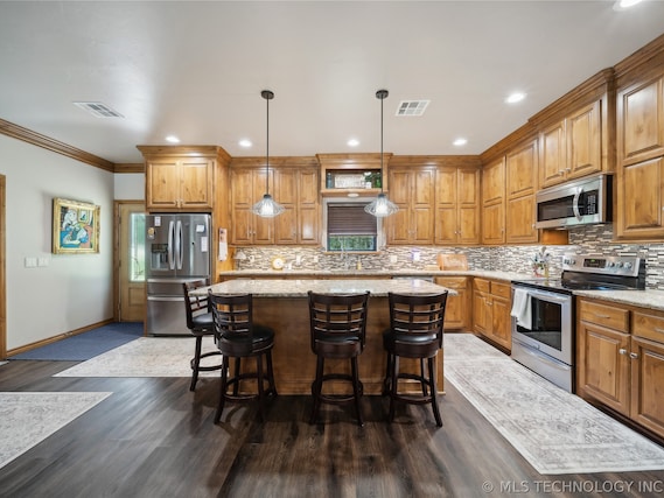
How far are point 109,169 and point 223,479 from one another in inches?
218

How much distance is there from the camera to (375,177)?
16.6 ft

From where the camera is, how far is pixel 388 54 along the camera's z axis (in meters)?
2.39

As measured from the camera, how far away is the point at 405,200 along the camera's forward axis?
513 centimetres

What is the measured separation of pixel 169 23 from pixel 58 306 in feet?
14.3

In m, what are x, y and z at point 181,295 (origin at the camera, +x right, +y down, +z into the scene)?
(-2.27, 0.71, 4.56)

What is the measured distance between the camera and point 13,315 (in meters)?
3.79

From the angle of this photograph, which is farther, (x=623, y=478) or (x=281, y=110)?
(x=281, y=110)

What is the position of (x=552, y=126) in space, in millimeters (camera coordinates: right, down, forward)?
(2476, -1375, 3364)

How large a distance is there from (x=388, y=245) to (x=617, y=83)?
328 cm

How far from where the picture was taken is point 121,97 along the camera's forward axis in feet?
10.1

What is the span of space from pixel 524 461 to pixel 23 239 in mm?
5787

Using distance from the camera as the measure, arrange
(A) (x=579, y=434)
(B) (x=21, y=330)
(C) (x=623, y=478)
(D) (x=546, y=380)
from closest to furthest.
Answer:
(C) (x=623, y=478)
(A) (x=579, y=434)
(D) (x=546, y=380)
(B) (x=21, y=330)

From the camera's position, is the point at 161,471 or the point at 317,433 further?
the point at 317,433

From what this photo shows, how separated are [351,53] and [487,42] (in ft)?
3.33

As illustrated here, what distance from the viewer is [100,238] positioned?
5.16 metres

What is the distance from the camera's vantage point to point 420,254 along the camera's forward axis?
533 centimetres

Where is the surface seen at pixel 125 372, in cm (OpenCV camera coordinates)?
(-223, 133, 326)

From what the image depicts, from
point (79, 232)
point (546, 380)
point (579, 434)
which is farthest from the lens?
point (79, 232)

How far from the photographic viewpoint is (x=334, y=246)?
5.15m

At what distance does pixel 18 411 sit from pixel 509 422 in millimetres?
3949

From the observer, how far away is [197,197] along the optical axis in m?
4.66

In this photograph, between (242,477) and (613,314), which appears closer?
(242,477)
